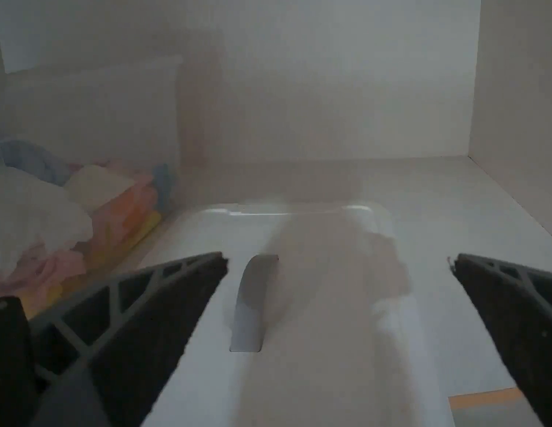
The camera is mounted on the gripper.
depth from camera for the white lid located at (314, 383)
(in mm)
274 mm
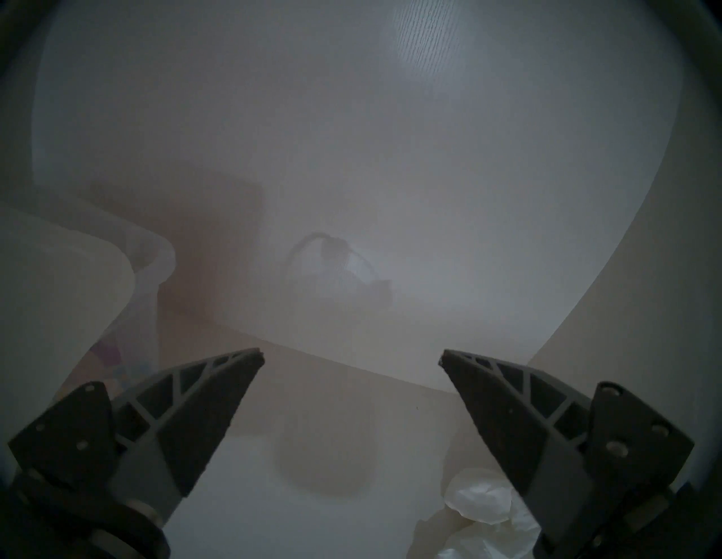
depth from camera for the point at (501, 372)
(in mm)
84 mm
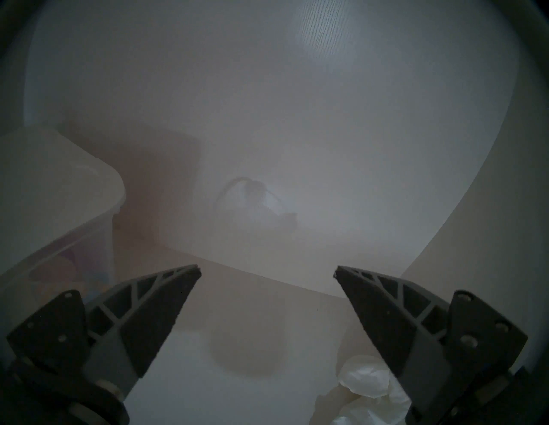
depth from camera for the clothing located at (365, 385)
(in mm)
294 mm
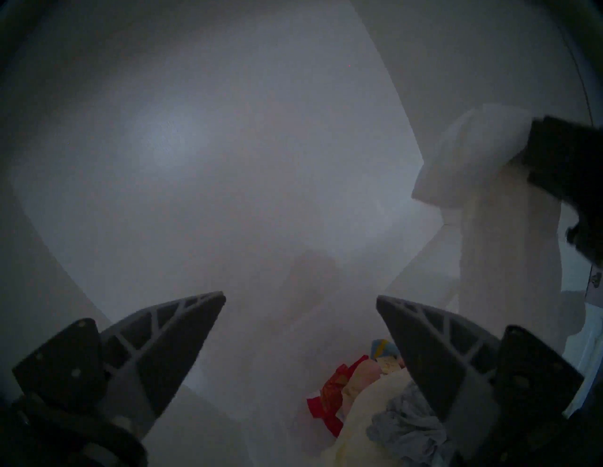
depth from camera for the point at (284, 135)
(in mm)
528 mm
